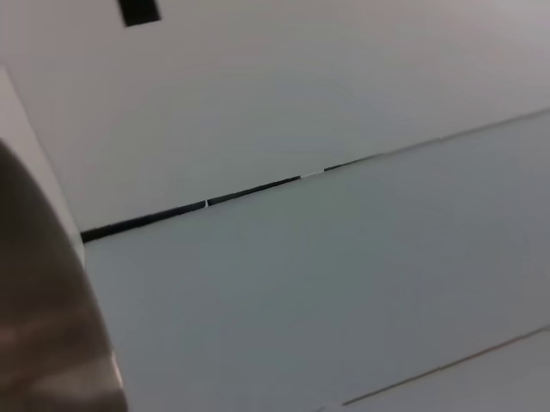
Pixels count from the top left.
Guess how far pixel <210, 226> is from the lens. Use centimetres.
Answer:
80.7cm
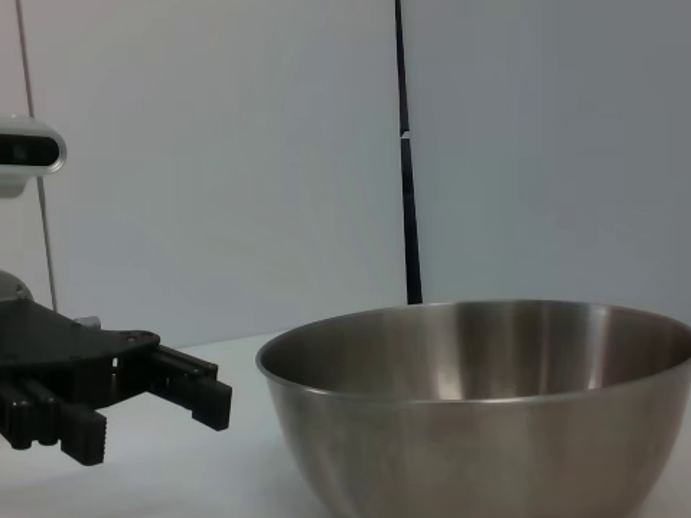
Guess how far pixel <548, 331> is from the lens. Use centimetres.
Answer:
53.3cm
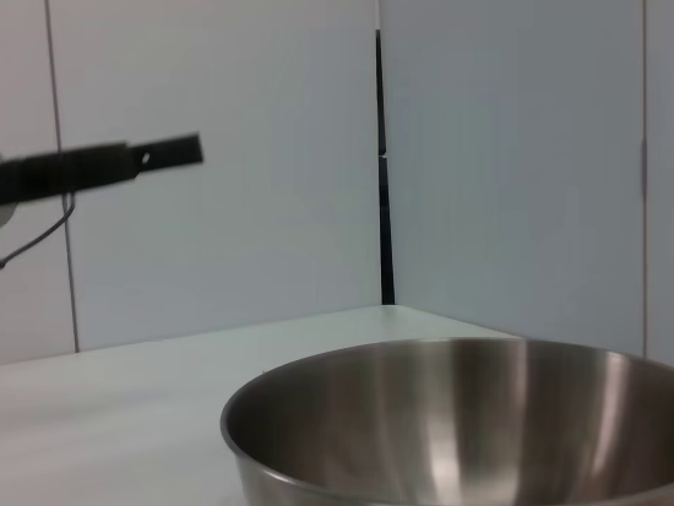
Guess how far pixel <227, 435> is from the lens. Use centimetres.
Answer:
30.9cm
